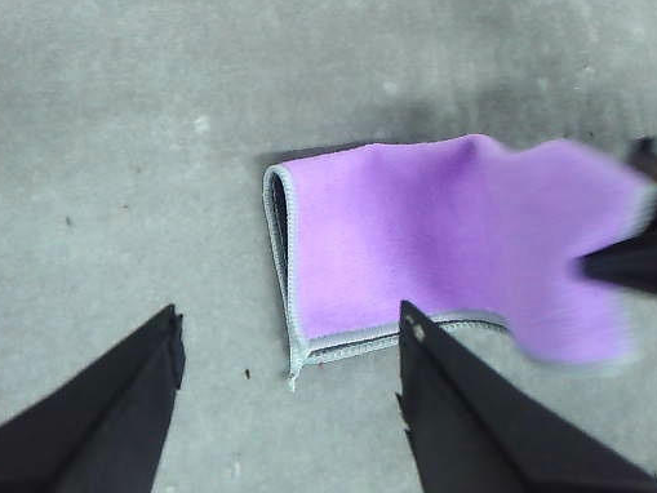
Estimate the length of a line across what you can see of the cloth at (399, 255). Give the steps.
Real size ≈ 16.6 cm
Endpoints: (275, 262), (609, 245)
Size in pixels = √((609 - 275)² + (262 - 245)²) = 334 px
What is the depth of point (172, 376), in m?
0.11
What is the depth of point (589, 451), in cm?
7.5
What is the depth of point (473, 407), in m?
0.09
